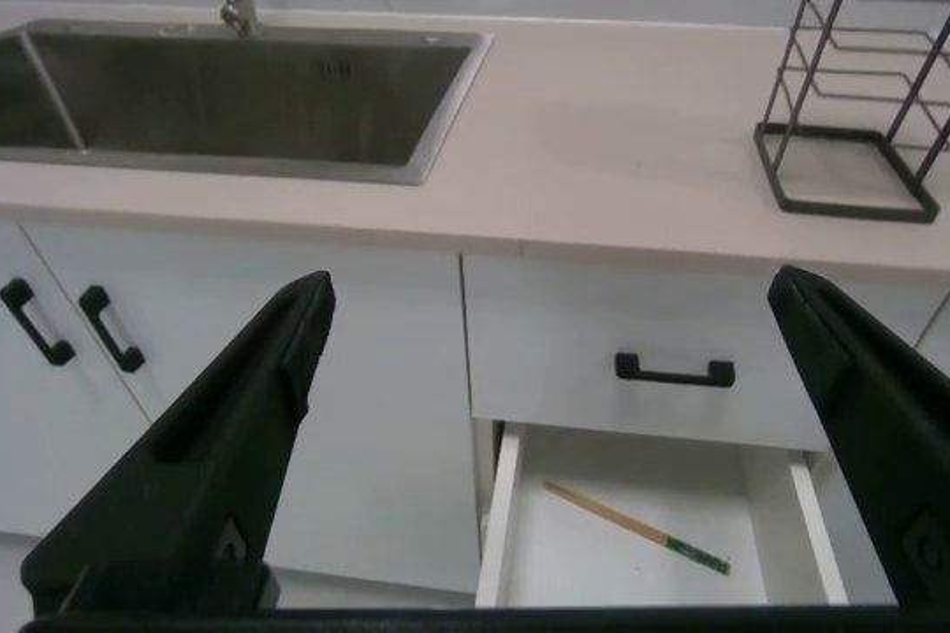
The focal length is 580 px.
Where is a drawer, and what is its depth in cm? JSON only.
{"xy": [722, 493], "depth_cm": 71.8}
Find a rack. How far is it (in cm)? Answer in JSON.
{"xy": [852, 210], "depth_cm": 44.7}
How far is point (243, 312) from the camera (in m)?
0.519
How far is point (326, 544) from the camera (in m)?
0.794
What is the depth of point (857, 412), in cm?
10.1
